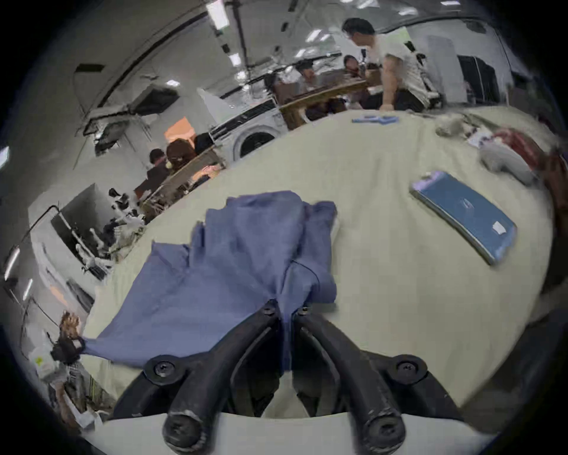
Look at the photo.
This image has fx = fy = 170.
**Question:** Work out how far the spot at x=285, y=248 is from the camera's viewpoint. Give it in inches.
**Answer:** I'd say 5.7 in.

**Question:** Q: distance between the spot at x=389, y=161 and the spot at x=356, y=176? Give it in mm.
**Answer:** My estimate is 75 mm.

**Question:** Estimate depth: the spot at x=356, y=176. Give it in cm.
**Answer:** 25.3 cm.

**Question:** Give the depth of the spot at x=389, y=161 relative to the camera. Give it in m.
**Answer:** About 0.244 m.

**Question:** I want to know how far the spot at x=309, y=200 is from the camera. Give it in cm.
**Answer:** The spot at x=309, y=200 sits about 26.2 cm away.

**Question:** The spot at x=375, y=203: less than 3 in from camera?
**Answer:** No.

